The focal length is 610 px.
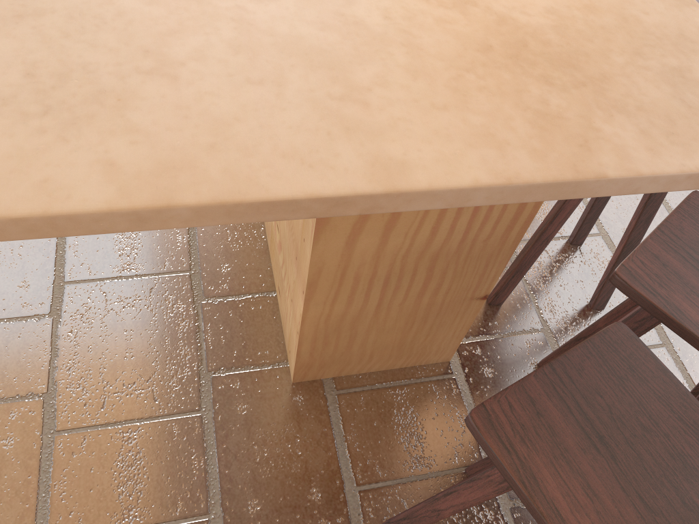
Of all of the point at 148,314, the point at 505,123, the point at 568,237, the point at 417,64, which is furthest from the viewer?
the point at 568,237

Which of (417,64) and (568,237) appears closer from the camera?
(417,64)

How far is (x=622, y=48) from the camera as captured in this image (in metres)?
0.97

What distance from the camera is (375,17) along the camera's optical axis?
93 cm

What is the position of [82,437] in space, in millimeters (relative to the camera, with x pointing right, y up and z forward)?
(-758, -498, 1721)

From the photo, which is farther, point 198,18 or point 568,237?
point 568,237

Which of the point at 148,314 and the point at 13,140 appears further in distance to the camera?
the point at 148,314

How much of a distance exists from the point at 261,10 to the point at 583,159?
1.67 feet

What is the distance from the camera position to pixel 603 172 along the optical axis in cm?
79

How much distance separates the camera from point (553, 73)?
2.97 ft

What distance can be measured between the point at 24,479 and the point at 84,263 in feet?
2.38

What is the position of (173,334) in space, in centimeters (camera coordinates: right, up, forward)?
(-57, -23, 195)

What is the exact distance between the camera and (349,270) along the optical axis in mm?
1460

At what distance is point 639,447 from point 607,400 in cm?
9

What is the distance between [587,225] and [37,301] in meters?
1.97

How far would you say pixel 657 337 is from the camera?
2.21 m

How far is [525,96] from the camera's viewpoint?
33.9 inches

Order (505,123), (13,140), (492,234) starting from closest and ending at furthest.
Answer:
1. (13,140)
2. (505,123)
3. (492,234)

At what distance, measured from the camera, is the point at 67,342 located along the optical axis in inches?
74.2

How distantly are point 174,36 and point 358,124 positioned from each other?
290mm

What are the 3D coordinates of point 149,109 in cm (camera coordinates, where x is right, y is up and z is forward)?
(-24, 19, 74)

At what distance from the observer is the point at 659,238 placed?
51.3 inches

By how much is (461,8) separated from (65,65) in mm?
603
